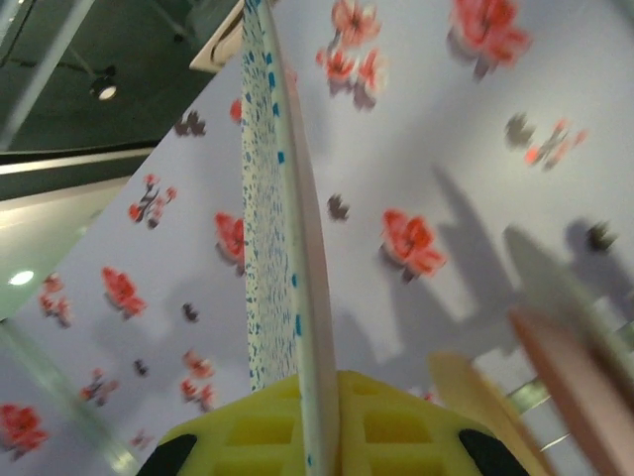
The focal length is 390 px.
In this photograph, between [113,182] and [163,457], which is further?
[113,182]

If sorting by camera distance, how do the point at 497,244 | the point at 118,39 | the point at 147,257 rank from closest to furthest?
the point at 497,244 < the point at 147,257 < the point at 118,39

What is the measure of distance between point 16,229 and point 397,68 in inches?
121.44

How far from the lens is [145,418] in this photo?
851 millimetres

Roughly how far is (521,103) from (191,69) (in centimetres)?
296.0

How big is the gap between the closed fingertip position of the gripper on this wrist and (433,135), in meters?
0.491

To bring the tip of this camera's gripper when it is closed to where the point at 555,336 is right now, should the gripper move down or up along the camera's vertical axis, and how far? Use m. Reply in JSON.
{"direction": "down", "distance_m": 0.036}

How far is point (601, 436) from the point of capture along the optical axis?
0.238 m

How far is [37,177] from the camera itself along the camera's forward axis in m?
2.566

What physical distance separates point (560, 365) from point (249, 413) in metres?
0.273

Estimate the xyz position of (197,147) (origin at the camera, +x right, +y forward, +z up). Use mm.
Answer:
(-201, 633, 150)

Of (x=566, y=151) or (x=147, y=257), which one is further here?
(x=147, y=257)

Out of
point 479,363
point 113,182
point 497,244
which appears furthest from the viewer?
point 113,182

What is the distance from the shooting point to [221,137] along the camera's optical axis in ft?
2.022

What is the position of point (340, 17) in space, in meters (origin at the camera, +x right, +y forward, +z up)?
(0.028, 0.514, 0.297)

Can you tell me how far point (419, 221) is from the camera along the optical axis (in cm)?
56.4

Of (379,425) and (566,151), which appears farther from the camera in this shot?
(566,151)

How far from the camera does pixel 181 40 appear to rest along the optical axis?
2.821m

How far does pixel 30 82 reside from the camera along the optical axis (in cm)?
214.1

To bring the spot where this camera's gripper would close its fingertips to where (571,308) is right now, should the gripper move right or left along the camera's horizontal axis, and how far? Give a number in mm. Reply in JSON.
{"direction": "right", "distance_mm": 184}

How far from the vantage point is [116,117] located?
3.105 metres

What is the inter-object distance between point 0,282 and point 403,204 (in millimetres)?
3587

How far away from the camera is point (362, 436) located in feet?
0.209

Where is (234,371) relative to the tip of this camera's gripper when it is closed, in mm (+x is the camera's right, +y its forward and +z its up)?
(-168, 654, -221)

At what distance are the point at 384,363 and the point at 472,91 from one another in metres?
0.437

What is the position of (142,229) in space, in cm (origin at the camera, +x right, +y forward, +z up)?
(-32.8, 71.1, 1.7)

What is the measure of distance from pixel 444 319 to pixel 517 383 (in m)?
0.150
